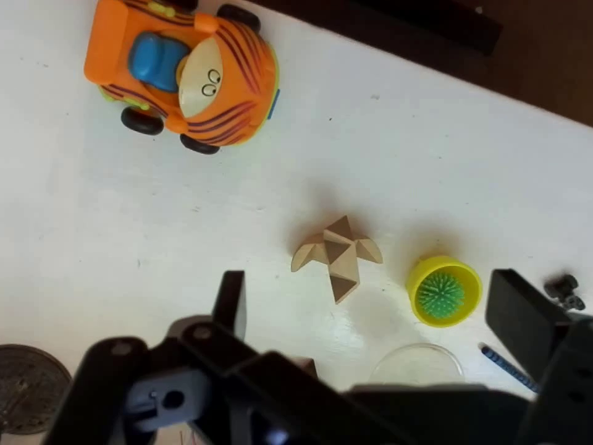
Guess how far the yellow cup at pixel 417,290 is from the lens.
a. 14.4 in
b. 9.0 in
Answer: a
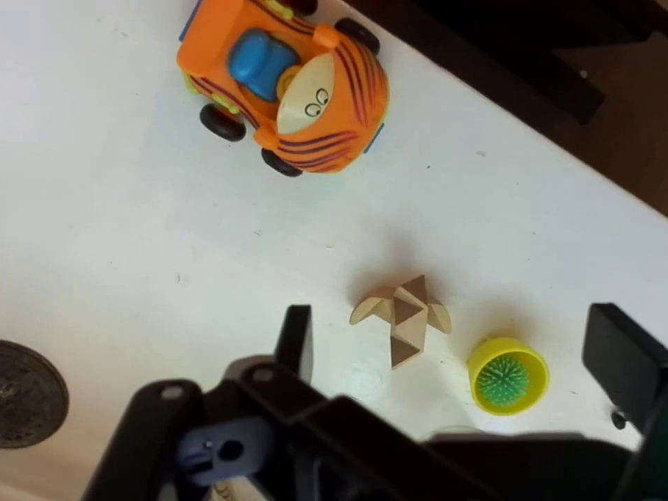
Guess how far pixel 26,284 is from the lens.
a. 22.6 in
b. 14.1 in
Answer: b
